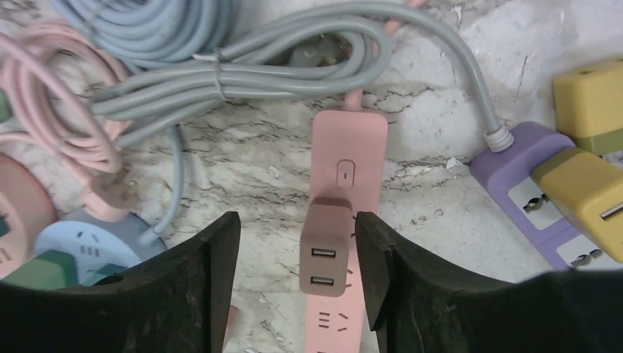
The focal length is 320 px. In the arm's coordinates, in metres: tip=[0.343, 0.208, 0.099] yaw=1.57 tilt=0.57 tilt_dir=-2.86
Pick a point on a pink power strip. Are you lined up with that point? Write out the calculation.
Pink power strip: pixel (347, 147)
Going straight down, the gripper lands at: (317, 180)
Error right in the image ≈ 0.019 m
Error up in the image ≈ 0.022 m
Image right, in the arm's axes = (cos(yaw), sin(yaw)) = (cos(1.57), sin(1.57)) = (0.001, 1.000)
Image up, in the arm's axes = (-sin(yaw), cos(yaw)) = (-1.000, 0.001)
Move = error right × image right + error up × image up = 0.019 × (0.001, 1.000) + 0.022 × (-1.000, 0.001) = (-0.022, 0.019) m
Target = tip + move = (0.343, 0.208) + (-0.022, 0.019) = (0.321, 0.227) m
Length of the move = √((-0.022)² + 0.019²) = 0.029 m
Lined up (within 0.02 m)? 0.029 ≥ 0.02, so no
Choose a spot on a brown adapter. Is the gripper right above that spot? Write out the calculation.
Brown adapter: pixel (327, 246)
Going straight down, the gripper lands at: (317, 180)
Error right in the image ≈ 0.013 m
Error up in the image ≈ -0.019 m
Image right, in the arm's axes = (cos(yaw), sin(yaw)) = (cos(1.57), sin(1.57)) = (0.001, 1.000)
Image up, in the arm's axes = (-sin(yaw), cos(yaw)) = (-1.000, 0.001)
Move = error right × image right + error up × image up = 0.013 × (0.001, 1.000) + (-0.019) × (-1.000, 0.001) = (0.019, 0.013) m
Target = tip + move = (0.343, 0.208) + (0.019, 0.013) = (0.362, 0.221) m
Length of the move = √(0.019² + 0.013²) = 0.023 m
Lined up (within 0.02 m)? 0.023 ≥ 0.02, so no
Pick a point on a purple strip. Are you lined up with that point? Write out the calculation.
Purple strip: pixel (518, 158)
Going straight down, the gripper lands at: (317, 180)
Error right in the image ≈ 0.113 m
Error up in the image ≈ 0.020 m
Image right, in the arm's axes = (cos(yaw), sin(yaw)) = (cos(1.57), sin(1.57)) = (0.001, 1.000)
Image up, in the arm's axes = (-sin(yaw), cos(yaw)) = (-1.000, 0.001)
Move = error right × image right + error up × image up = 0.113 × (0.001, 1.000) + 0.020 × (-1.000, 0.001) = (-0.020, 0.113) m
Target = tip + move = (0.343, 0.208) + (-0.020, 0.113) = (0.323, 0.321) m
Length of the move = √((-0.020)² + 0.113²) = 0.115 m
Lined up (within 0.02 m)? 0.115 ≥ 0.02, so no
